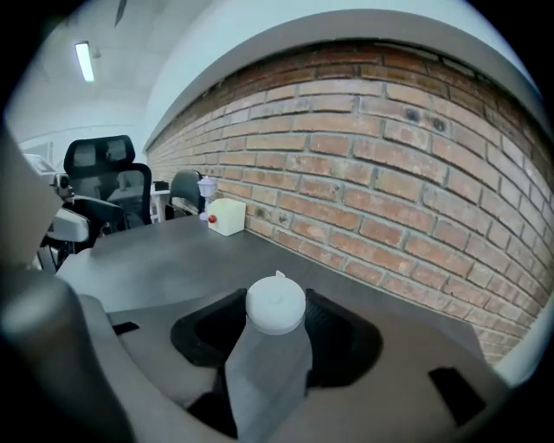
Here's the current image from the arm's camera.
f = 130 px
Along the camera's viewing axis, the tape measure at pixel [275, 305] is 9.5 cm out.
Along the camera's viewing axis, the spot at pixel [221, 118] is 49.2 cm out.
Along the camera's viewing axis, the spot at pixel [335, 267] is 35.4 cm out.
